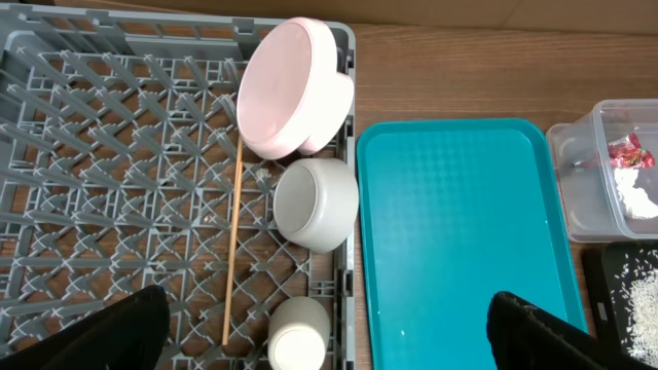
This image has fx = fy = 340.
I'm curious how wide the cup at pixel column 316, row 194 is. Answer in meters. 0.11
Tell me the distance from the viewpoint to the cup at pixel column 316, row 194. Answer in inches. 14
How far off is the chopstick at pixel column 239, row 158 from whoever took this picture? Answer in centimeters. 47
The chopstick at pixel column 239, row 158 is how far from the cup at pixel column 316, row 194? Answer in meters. 0.17
